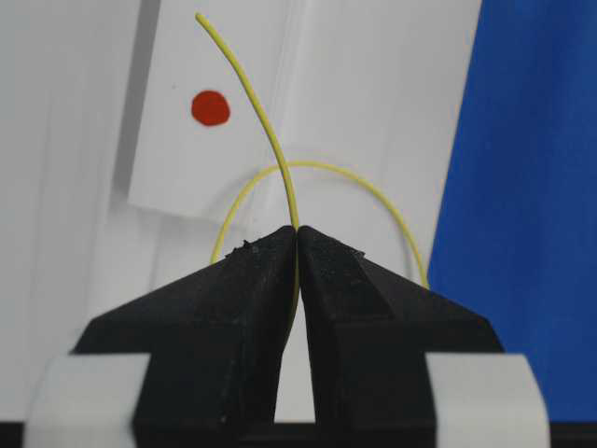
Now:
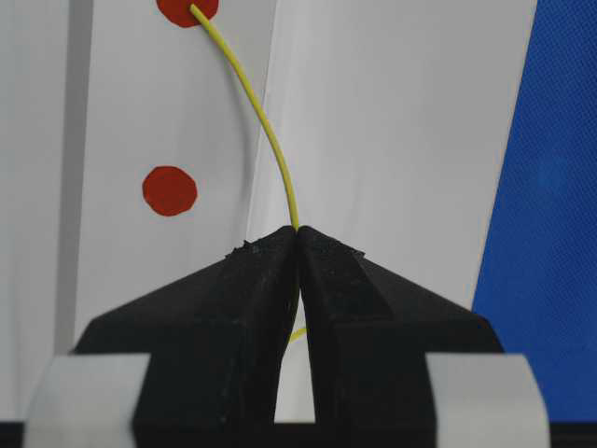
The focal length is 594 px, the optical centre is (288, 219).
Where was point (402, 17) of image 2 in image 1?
out of view
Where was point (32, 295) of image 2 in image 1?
[111, 71]
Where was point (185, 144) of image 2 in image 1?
out of view
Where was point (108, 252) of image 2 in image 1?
[183, 15]
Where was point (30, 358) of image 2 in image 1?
[102, 126]
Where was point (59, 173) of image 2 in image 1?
out of view
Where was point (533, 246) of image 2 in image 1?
[504, 60]
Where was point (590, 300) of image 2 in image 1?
[550, 106]
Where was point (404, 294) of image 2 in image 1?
on the gripper
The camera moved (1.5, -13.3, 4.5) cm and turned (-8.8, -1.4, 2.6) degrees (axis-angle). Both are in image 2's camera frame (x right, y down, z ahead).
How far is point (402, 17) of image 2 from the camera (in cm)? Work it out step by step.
Same point in image 1: out of view, so can't triangulate
Estimated depth ≈ 19.5 cm
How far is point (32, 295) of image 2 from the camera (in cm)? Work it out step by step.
Same point in image 1: (111, 71)
Lens distortion: small
Corrected for the turn = (111, 71) rotated by (8.8, 1.4, -2.6) degrees = (109, -21)
Shift in y = -21 - 295 = -316 px
Pixels from centre = -21 - 219 = -240 px
Depth = (focal length · move down - pixels from centre · move ahead) / shift = (594 · (-13.3) - (-240) · 4.5) / (-316) = (-7900.2 - (-1080)) / (-316) = -6820.2 / (-316) = 21.6 cm
